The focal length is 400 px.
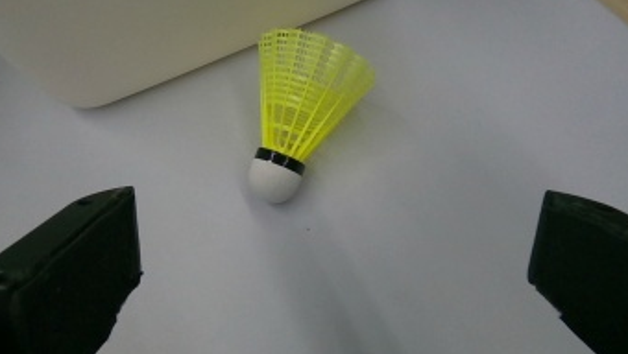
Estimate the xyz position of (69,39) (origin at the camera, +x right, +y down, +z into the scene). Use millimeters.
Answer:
(-119, -67, 187)

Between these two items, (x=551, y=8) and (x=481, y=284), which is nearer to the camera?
(x=481, y=284)

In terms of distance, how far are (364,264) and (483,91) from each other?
0.424 feet

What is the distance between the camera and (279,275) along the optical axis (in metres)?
0.198

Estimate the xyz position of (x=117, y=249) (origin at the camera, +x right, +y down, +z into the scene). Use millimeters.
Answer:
(-34, 13, 68)

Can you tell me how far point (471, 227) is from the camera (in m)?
0.209

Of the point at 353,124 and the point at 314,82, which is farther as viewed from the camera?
the point at 353,124

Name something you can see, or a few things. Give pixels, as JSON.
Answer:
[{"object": "yellow mesh shuttlecock", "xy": [305, 104]}]

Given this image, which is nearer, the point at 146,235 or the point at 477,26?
the point at 146,235

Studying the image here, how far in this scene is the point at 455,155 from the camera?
0.226 m

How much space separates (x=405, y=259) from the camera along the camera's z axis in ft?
0.663

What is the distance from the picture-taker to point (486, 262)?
0.201m

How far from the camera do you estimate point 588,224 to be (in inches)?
3.08

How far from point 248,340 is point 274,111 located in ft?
0.359

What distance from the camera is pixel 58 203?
21.6 cm

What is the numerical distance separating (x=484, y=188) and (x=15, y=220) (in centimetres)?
25.5

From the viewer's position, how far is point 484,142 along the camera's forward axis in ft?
0.753

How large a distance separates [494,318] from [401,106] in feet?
0.403
